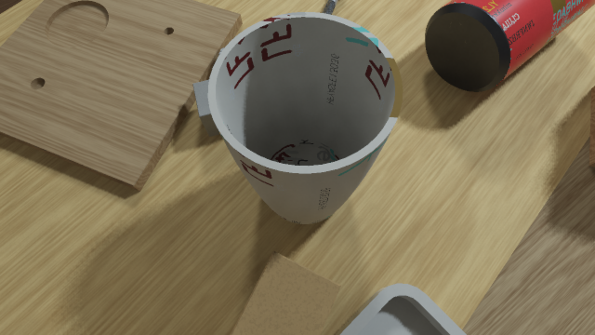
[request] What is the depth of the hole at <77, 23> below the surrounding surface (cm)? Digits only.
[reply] 0.4
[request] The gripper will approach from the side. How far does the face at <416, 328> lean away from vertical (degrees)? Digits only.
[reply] 90
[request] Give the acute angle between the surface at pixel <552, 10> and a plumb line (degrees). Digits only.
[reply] 46
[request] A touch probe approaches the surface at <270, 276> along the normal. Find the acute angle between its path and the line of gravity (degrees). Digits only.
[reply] 0
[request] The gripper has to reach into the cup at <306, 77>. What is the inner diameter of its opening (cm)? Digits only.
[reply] 7.1
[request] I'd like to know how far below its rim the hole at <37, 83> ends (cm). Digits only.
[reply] 0.5
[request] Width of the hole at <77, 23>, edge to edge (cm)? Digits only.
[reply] 5.2
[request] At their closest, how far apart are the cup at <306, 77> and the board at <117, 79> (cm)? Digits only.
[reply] 7.3
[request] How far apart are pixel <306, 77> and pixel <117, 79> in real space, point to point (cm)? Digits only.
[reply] 16.3
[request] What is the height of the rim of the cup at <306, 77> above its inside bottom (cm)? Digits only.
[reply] 10.6
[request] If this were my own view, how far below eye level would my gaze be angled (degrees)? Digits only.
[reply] 67
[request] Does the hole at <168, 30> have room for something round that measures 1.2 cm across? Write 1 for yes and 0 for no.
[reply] 0
